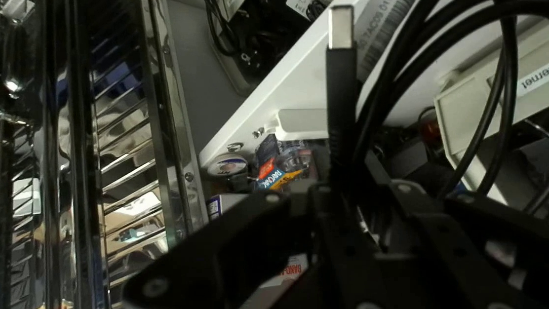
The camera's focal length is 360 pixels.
How far does the metal shutter door at (108, 150) lie from the point of view of this shot?
(A) 0.500 meters (B) 0.959 meters
=> (A) 0.500 meters
What's the depth to the surface at (459, 203)?
(A) 0.119 meters (B) 0.257 meters (C) 0.555 meters
=> (A) 0.119 meters
Pick the nearer of the surface at (216, 28) and the surface at (192, 204).
(A) the surface at (216, 28) (B) the surface at (192, 204)
=> (B) the surface at (192, 204)
Can you tell how far the surface at (176, 86) is from the camera?
(A) 0.469 meters (B) 0.863 meters
=> (A) 0.469 meters
what depth is the surface at (277, 170) at
(A) 0.549 meters (B) 0.796 meters (C) 1.155 meters (D) 0.378 meters
=> (D) 0.378 meters
Give me the depth of the surface at (173, 100).
(A) 0.882 meters (B) 0.238 meters (C) 0.458 meters
=> (C) 0.458 meters
What's the camera depth reading for the surface at (116, 146)?
(A) 0.321 meters (B) 0.493 meters
=> (B) 0.493 meters
